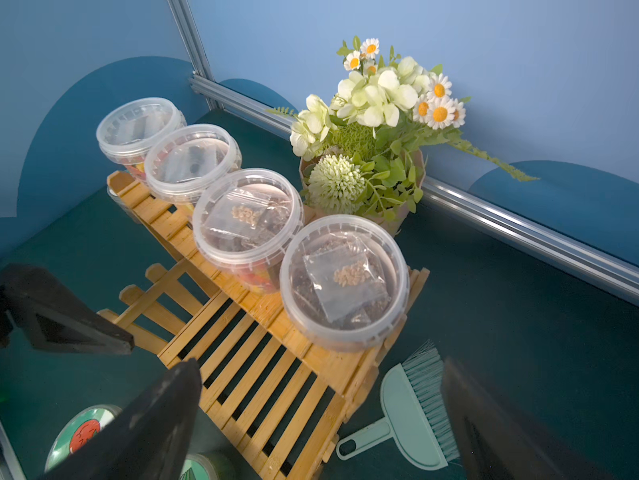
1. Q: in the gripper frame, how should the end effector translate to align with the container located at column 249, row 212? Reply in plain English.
Needs 4.6 centimetres to the left and 1.7 centimetres up to point at the container located at column 249, row 212.
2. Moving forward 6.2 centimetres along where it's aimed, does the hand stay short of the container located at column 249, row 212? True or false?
true
